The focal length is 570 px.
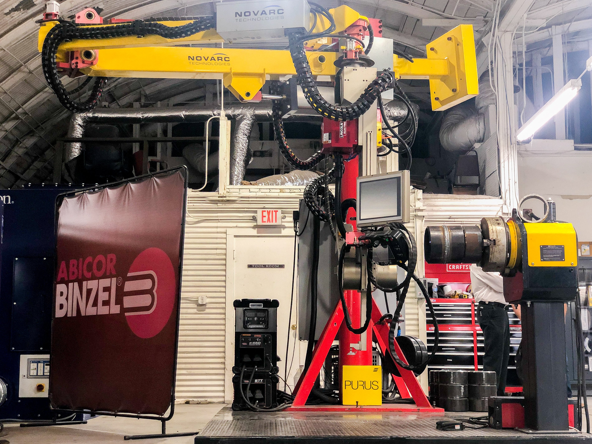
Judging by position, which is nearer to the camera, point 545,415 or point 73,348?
point 545,415

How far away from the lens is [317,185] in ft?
14.1

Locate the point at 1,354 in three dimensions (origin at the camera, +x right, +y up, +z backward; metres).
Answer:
(-2.66, -1.20, -5.17)

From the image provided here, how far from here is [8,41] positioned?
23.2 feet

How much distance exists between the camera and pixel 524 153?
28.1ft

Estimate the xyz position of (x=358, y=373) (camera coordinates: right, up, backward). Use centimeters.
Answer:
(43, -105, -397)

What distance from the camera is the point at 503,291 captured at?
350cm

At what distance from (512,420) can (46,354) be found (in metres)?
4.03

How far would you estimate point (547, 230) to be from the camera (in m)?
3.11

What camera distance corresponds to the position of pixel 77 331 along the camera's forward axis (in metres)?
4.70

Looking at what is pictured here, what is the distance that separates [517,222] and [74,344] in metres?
3.56

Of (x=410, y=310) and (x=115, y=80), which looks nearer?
(x=410, y=310)

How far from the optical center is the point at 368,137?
415cm

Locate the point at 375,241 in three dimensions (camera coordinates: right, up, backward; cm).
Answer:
(51, -13, -368)

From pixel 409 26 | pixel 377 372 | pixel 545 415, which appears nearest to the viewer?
pixel 545 415

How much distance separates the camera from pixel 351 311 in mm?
4190

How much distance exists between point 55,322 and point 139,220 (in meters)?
1.32

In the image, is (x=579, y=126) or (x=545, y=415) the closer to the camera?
(x=545, y=415)

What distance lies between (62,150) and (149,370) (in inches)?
199

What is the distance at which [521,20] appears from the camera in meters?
7.45

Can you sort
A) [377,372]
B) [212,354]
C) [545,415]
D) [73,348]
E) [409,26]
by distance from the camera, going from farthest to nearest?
[409,26]
[212,354]
[73,348]
[377,372]
[545,415]

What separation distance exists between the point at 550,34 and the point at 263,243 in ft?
17.4

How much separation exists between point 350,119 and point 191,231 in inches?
154
